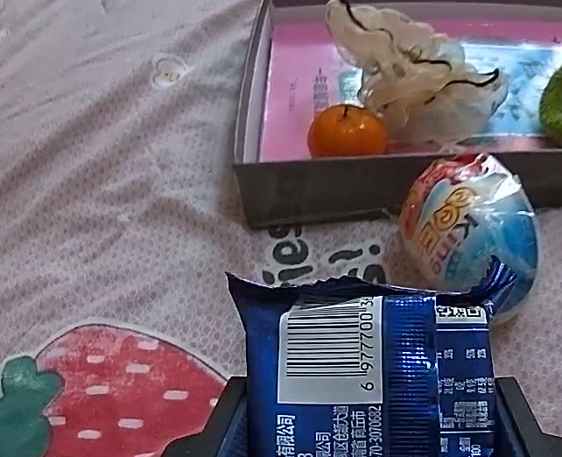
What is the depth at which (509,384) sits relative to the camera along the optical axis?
0.339ft

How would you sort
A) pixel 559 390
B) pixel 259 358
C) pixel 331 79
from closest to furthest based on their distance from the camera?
pixel 259 358, pixel 559 390, pixel 331 79

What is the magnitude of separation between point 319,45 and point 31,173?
0.701ft

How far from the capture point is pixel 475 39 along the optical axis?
36.6 centimetres

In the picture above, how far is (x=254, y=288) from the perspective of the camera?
0.126 meters

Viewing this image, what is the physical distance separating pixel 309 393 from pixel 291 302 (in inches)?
0.84

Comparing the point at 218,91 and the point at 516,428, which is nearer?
the point at 516,428

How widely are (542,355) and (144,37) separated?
36.9 cm

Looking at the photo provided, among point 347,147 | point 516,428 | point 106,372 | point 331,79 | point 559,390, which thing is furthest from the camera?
point 331,79

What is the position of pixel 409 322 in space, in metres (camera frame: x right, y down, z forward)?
(0.026, 0.019, 0.107)

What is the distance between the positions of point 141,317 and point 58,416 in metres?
0.055

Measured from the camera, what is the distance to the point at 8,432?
18.5 centimetres

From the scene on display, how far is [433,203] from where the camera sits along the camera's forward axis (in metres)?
0.187

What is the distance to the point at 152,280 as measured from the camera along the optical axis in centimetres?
23.6

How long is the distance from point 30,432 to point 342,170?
0.171 meters

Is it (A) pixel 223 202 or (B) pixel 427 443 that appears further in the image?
(A) pixel 223 202

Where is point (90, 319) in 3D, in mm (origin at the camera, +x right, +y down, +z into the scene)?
(-83, 38, 222)

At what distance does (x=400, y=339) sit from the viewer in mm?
106

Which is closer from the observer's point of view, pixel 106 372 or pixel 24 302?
pixel 106 372

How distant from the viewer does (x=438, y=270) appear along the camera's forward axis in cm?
18.4

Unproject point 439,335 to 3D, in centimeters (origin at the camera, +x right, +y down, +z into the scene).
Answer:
(3.2, 2.2, 10.5)

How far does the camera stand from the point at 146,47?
39.5cm

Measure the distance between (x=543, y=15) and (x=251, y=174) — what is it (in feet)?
1.010
